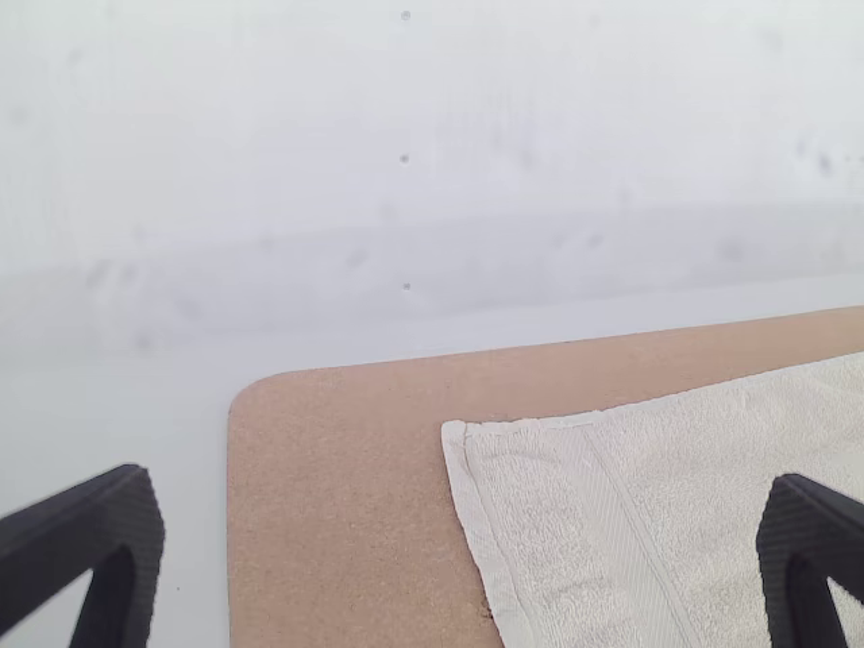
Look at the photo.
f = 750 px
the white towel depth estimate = 0.36m.
